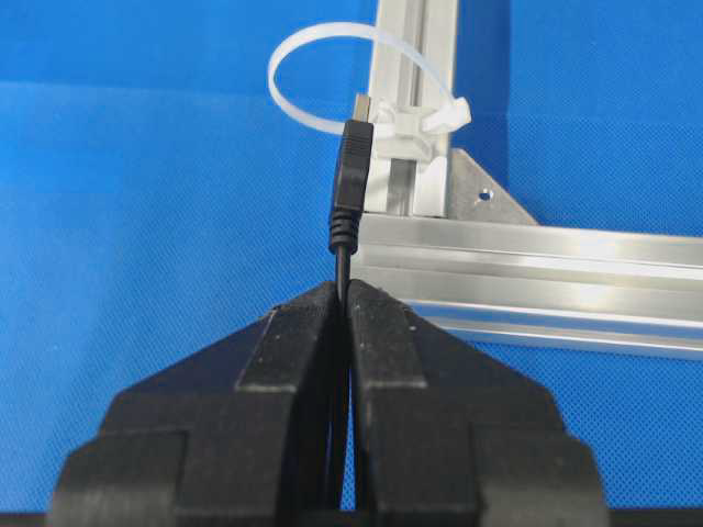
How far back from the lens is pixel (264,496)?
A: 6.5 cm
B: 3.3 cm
A
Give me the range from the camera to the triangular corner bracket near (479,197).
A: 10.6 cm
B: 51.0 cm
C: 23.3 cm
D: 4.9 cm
C
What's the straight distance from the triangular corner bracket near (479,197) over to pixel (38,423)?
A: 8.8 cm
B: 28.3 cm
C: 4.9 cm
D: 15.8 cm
D
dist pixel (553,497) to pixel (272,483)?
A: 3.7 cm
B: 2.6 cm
B
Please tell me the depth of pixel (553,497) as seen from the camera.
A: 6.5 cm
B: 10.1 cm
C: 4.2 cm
A
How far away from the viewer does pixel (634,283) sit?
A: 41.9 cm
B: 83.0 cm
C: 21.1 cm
C
